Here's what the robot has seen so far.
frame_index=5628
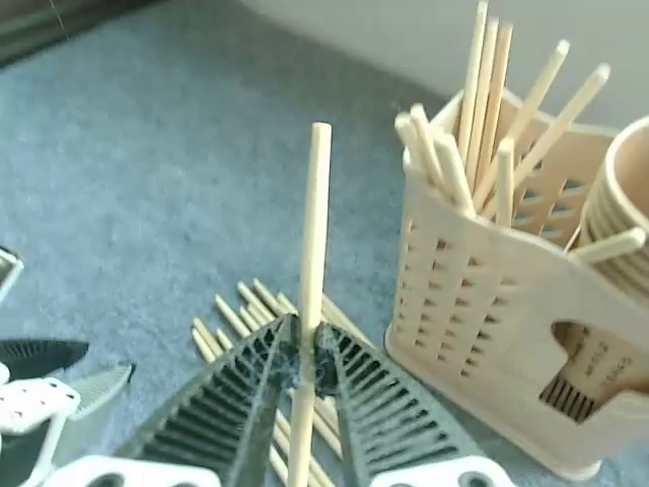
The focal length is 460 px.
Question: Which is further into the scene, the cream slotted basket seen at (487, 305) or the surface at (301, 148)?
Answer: surface at (301, 148)

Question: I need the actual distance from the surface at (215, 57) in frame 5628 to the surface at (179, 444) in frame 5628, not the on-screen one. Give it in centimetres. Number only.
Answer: 55.2

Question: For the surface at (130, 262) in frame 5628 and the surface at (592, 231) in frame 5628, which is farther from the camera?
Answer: surface at (130, 262) in frame 5628

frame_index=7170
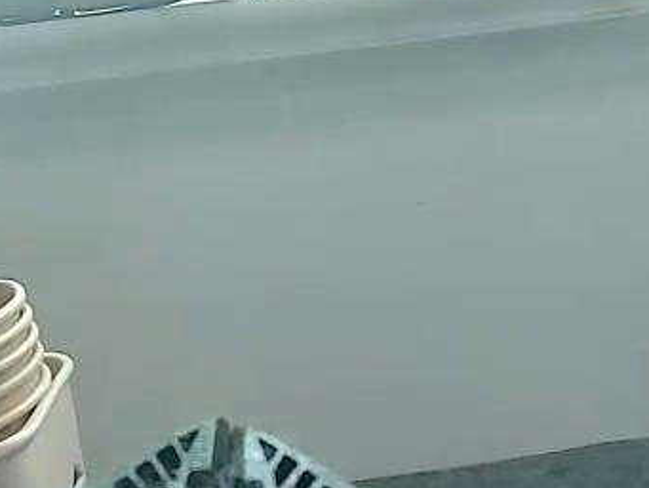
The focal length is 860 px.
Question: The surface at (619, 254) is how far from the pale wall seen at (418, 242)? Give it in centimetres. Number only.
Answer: 11.1

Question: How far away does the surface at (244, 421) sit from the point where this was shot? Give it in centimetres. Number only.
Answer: 48.3

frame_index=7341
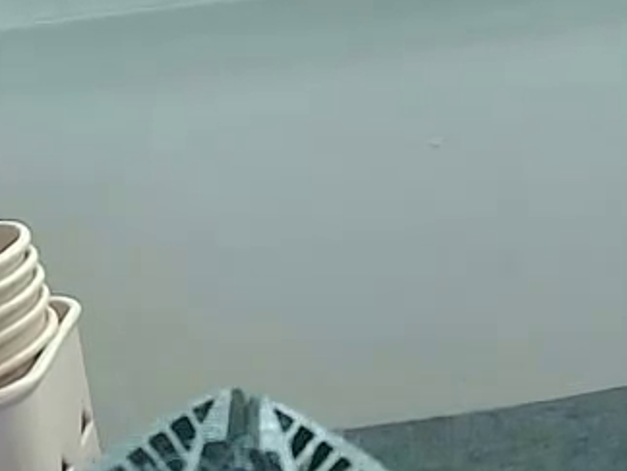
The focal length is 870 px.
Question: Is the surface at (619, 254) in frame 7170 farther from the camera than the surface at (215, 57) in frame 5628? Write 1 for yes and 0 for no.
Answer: 0

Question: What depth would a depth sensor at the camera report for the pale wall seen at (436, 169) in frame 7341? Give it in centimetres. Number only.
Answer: 46.1

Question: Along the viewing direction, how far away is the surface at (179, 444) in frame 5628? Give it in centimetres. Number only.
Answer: 8.3

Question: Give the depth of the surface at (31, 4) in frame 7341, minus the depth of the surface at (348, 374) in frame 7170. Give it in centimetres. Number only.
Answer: -6.5

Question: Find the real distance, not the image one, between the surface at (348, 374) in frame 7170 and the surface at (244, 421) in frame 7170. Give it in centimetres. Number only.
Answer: 6.6

